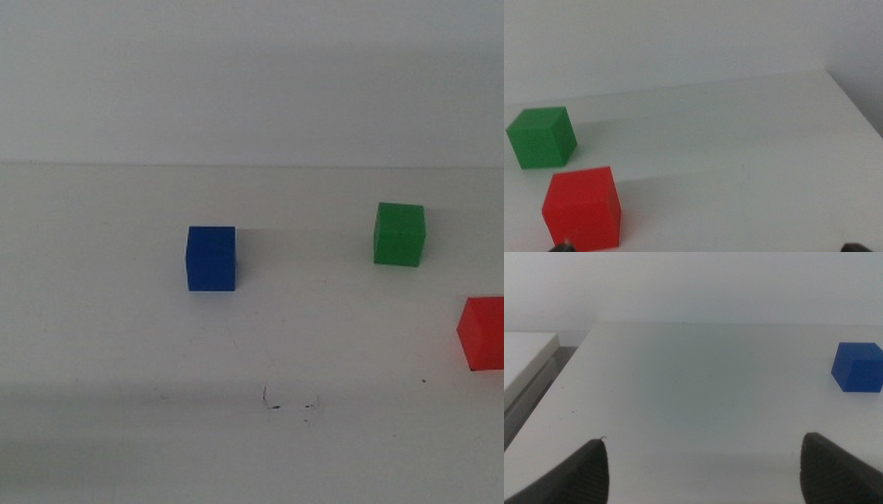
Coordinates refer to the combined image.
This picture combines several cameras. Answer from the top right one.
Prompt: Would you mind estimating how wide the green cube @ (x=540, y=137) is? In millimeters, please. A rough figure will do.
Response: 72 mm

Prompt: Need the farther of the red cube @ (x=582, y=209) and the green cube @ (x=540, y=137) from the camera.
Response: the green cube

